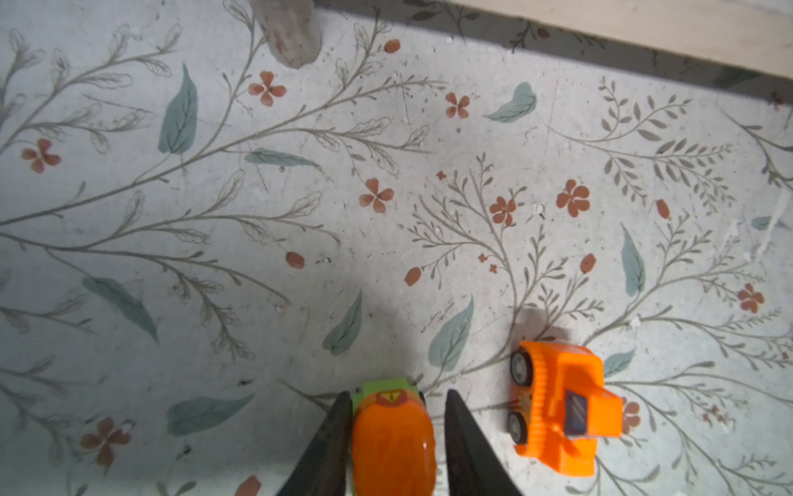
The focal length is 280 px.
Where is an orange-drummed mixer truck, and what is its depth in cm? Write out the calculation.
Location: (393, 446)
Endpoints: (352, 436), (434, 436)
Span in the image = 434 - 352 = 82 px
True span ≈ 2.4 cm
Depth = focal length · true span / span in the image = 280 · 2.4 / 82 = 8.2 cm
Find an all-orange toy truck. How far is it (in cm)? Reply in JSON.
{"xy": [563, 413], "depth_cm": 10.1}
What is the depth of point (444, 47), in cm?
12.9
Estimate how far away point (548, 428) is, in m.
0.105
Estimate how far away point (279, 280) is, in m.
0.114
